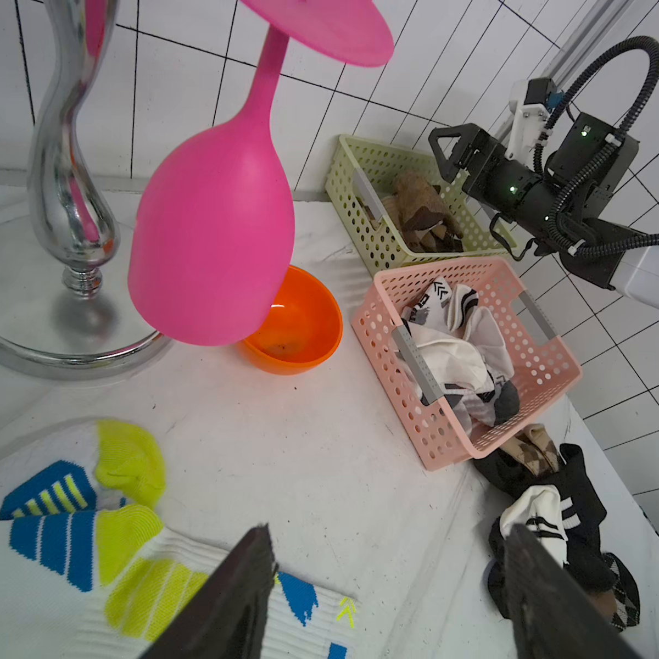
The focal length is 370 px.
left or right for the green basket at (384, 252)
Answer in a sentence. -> To reach the green basket at (384, 252), the hand has to go right.
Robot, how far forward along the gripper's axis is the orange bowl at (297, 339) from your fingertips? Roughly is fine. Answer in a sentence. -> Depth-wise, along the approach, the orange bowl at (297, 339) lies in front of the fingers by 11 in.
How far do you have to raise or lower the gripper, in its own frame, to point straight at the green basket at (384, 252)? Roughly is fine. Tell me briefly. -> You'd move 2 in down.
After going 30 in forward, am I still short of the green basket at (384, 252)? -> no
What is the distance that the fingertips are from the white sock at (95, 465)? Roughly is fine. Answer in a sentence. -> From the fingertips, the distance to the white sock at (95, 465) comes to 10 in.
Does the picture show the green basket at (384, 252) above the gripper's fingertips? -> Yes.
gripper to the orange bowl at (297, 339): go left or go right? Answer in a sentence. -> From the hand's current position, the orange bowl at (297, 339) is to the left.
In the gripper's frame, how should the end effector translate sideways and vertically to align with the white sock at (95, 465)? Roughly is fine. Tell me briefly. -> Move the gripper 8 in left and 4 in down.
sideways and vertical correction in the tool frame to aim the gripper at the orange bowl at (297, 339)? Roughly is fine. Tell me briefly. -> The gripper should go 3 in left and 4 in down.
